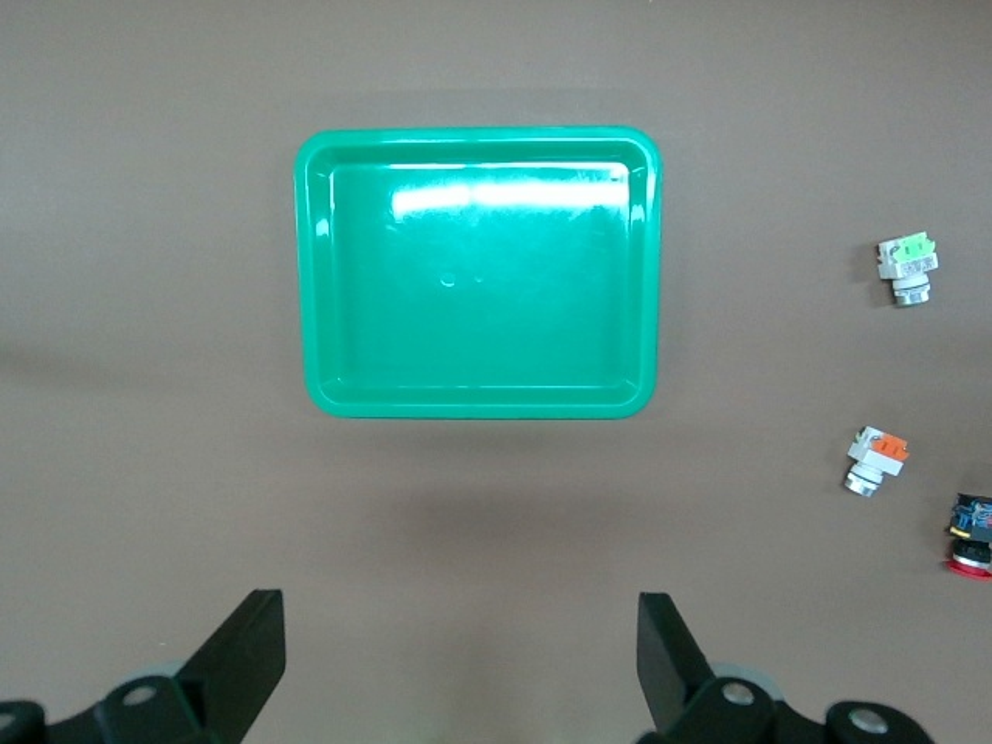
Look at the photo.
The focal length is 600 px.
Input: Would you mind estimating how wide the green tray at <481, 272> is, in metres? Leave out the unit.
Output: 0.331
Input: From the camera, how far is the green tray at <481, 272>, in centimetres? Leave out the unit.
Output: 57.6
